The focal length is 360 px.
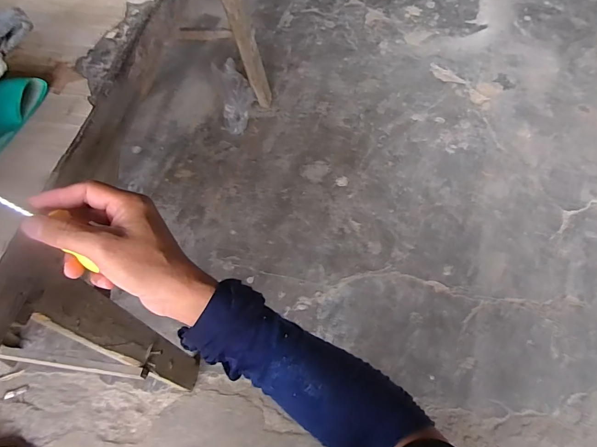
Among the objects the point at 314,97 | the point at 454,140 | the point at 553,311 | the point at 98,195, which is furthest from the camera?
the point at 314,97

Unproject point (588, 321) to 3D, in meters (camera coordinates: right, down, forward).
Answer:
(0.577, 0.197, 0.696)

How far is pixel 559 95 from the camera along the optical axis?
100.2 cm

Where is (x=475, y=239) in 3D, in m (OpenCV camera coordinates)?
(0.398, 0.038, 0.804)

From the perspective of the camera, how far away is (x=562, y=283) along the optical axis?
29.08 inches

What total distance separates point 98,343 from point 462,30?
1.29 metres

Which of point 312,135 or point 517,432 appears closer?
point 517,432

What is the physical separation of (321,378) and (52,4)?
53.6 cm

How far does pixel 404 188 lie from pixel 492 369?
1.434 ft

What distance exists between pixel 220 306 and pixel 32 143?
0.26 meters

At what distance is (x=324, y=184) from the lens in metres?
0.90

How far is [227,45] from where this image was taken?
1.20 m

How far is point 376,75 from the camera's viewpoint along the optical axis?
1.09 metres

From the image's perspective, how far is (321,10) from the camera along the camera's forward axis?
1.25 metres

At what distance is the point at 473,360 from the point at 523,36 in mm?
1012

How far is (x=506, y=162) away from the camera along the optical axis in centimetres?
90.4

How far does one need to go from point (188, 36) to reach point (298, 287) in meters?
0.66

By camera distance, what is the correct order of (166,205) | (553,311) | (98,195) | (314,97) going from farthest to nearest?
(314,97), (166,205), (553,311), (98,195)

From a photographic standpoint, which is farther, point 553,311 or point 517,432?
point 553,311

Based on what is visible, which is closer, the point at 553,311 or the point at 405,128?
the point at 553,311

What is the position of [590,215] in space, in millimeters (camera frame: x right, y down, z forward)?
(667, -16, 816)

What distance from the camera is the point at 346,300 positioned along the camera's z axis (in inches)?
29.11

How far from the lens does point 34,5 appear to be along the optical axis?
464 mm
